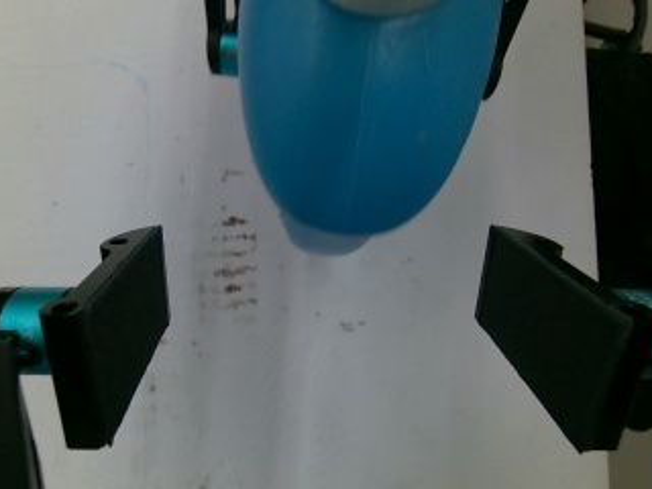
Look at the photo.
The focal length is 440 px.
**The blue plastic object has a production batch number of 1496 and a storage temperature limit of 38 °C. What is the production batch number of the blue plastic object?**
1496

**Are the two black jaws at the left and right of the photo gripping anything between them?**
No, the two side jaws are open with nothing gripped between them.

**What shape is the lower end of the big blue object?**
Rounded, like a blunt oval

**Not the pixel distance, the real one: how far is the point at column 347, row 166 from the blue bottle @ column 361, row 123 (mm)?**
9 mm

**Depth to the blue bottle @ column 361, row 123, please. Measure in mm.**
91 mm

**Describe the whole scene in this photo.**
A large blue plastic object reaches down from the top of the picture over a white surface marked with brown smudges. Black gripper parts with teal metallic pieces appear at the sides and near the top. A dark area runs along part of the right edge.

